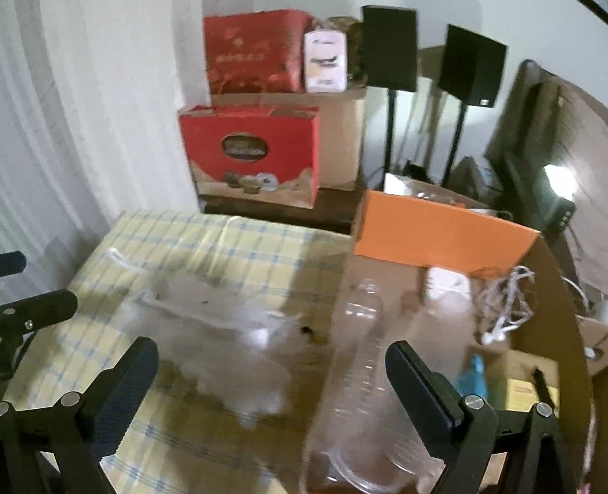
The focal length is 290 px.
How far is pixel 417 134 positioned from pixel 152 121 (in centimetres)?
87.5

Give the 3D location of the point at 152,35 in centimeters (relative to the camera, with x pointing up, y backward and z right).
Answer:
(38.8, -35.5, -25.5)

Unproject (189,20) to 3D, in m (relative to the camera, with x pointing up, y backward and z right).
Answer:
(0.526, -0.463, -0.240)

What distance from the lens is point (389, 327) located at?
11.11 inches

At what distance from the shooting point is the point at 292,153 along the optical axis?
1.976 feet

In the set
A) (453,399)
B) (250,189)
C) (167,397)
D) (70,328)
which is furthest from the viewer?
(250,189)

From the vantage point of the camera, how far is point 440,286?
0.31 m

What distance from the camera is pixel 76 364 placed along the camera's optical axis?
230 millimetres

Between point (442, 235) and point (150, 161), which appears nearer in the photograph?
point (442, 235)

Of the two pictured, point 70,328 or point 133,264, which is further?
point 133,264

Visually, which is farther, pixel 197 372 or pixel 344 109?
pixel 344 109

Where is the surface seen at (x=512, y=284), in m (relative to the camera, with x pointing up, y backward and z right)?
(-0.037, -0.248, 0.228)

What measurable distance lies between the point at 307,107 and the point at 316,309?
18.38 inches

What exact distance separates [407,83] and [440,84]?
0.657 feet

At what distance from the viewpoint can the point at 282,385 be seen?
0.613 ft

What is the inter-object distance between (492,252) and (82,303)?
1.739 ft

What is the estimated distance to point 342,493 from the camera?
0.540 ft

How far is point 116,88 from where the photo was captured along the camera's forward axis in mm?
347

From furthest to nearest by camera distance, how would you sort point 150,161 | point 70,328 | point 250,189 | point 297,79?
point 250,189 → point 297,79 → point 150,161 → point 70,328

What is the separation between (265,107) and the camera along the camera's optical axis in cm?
58.7

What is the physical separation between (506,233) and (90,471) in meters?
0.38

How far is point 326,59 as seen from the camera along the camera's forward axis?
561 mm

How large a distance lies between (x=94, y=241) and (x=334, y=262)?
17.80 inches
